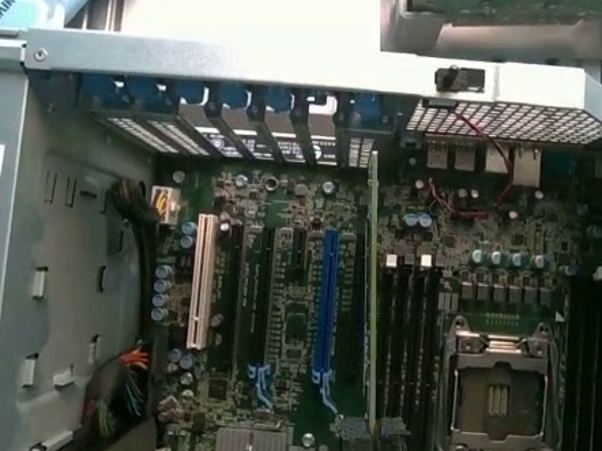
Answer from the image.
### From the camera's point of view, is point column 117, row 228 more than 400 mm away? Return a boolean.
false

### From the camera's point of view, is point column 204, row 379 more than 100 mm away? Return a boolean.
true

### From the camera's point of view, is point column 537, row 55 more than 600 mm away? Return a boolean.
false

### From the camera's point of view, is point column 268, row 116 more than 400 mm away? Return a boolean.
false

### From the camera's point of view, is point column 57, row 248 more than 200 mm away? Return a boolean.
true

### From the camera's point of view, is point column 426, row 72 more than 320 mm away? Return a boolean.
false

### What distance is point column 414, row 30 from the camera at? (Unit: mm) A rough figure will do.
The camera sees point column 414, row 30 at a depth of 355 mm.

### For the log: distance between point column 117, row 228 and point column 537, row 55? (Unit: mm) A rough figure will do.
Point column 537, row 55 lies at a distance from point column 117, row 228 of about 308 mm.

